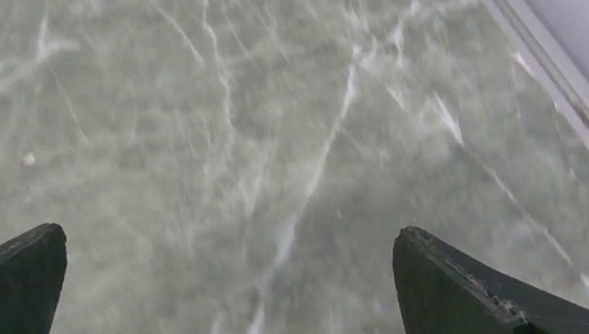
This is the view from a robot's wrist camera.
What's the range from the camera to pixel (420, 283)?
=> ~128 mm
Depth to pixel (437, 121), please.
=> ~292 mm
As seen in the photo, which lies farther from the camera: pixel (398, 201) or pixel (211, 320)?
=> pixel (398, 201)
